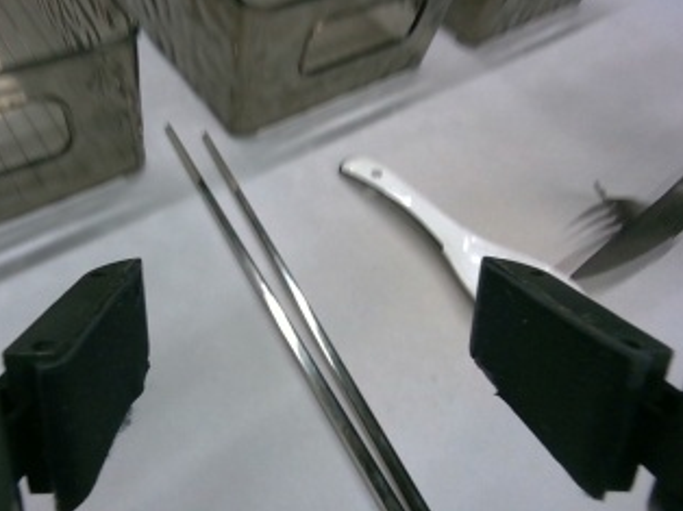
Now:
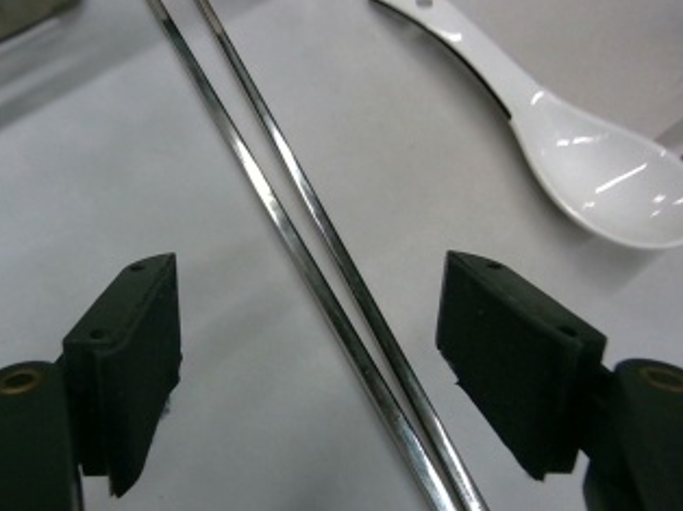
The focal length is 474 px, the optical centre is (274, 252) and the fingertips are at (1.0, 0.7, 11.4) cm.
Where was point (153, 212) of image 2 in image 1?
[181, 306]
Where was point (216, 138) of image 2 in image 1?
[231, 257]
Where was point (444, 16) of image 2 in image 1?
[391, 182]
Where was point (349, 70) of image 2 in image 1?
[326, 216]
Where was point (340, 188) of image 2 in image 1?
[323, 294]
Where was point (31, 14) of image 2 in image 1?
[106, 173]
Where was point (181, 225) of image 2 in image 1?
[201, 315]
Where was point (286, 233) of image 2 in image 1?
[283, 328]
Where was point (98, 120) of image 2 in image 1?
[148, 243]
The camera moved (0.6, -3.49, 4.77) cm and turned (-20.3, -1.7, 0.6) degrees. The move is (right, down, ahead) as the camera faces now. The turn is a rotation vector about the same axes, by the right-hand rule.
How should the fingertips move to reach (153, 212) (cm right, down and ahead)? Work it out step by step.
In image 1: (181, 306)
Lens distortion: small
Without the rotation = (181, 306) rotated by (20.3, 1.7, -0.6) degrees = (193, 137)
Parallax in y = 137 - 212 = -75 px
Pixels from centre = 137 - 252 = -115 px
Depth = (focal length * move down - pixels from centre * move ahead) / parallax = (474 * (-3.49) - (-115) * 4.77) / (-75) = (-1654.26 - (-548.55)) / (-75) = -1105.71 / (-75) = 14.7 cm
Right of the camera = (x - centre x) * depth / focal length = (153 - 274) * 14.7 / 474 = -3.8 cm
Down from the camera = (y - centre y) * depth / focal length = (212 - 252) * 14.7 / 474 = -1.2 cm
Offset = (right, down, depth) - fingertips = (-3.8, -1.2, 14.7) - (1.0, 0.7, 11.4) = (-4.8, -1.9, 3.3) cm
Would closing now pinch that exact spot? no
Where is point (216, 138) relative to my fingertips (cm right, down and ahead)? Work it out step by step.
In image 1: (231, 257)
Lens distortion: small
Without the rotation = (231, 257) rotated by (20.3, 1.7, -0.6) degrees = (242, 83)
Parallax in y = 83 - 138 = -55 px
Pixels from centre = 83 - 252 = -169 px
Depth = (focal length * move down - pixels from centre * move ahead) / parallax = (474 * (-3.49) - (-169) * 4.77) / (-55) = (-1654.26 - (-806.13)) / (-55) = -848.13 / (-55) = 15.4 cm
Right of the camera = (x - centre x) * depth / focal length = (216 - 274) * 15.4 / 474 = -1.9 cm
Down from the camera = (y - centre y) * depth / focal length = (138 - 252) * 15.4 / 474 = -3.7 cm
Offset = (right, down, depth) - fingertips = (-1.9, -3.7, 15.4) - (1.0, 0.7, 11.4) = (-2.9, -4.4, 4.0) cm
Would closing now pinch that exact spot? no
